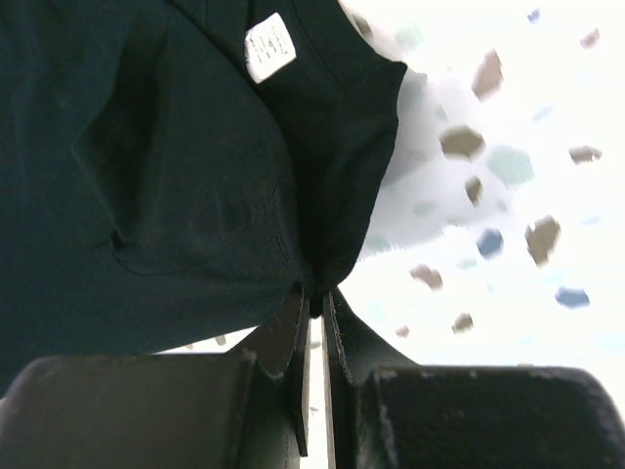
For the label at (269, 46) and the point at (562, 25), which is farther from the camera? label at (269, 46)
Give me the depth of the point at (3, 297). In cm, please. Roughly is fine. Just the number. 32
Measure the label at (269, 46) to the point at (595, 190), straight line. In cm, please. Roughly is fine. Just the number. 18
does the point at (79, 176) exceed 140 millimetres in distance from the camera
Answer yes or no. Yes.
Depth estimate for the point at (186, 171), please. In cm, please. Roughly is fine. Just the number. 24
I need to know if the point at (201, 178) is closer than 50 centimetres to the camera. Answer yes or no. Yes.
